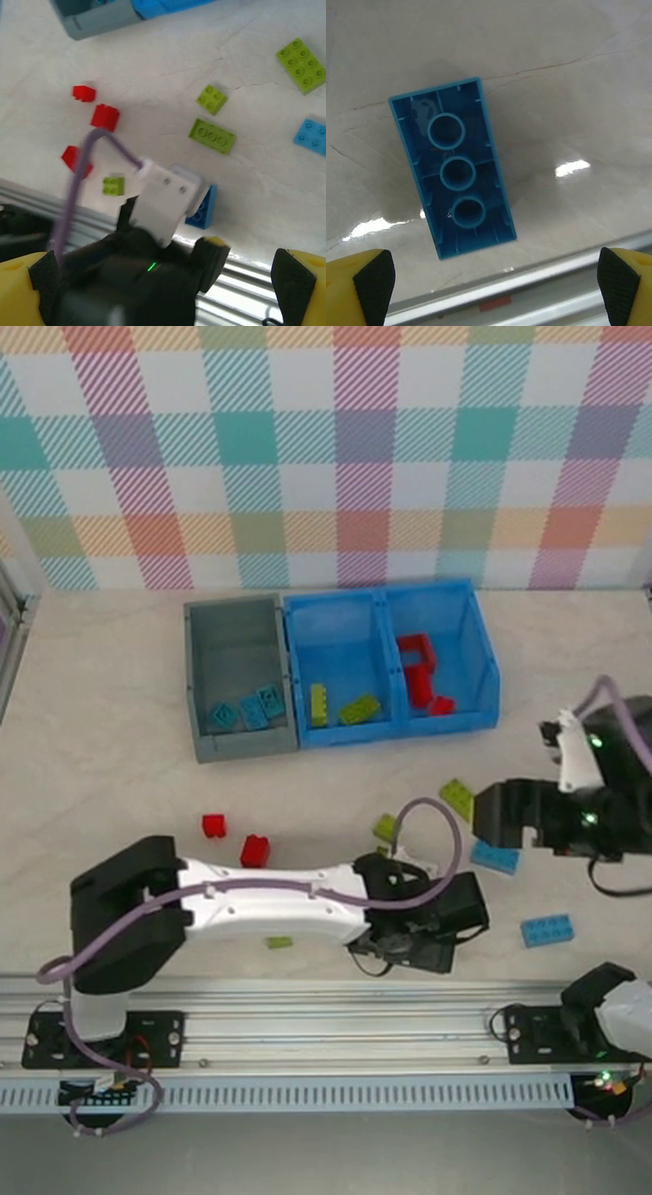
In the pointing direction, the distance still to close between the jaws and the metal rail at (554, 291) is 32 mm.
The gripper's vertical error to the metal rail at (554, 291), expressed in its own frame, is 55 mm down.
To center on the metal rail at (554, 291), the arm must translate right.
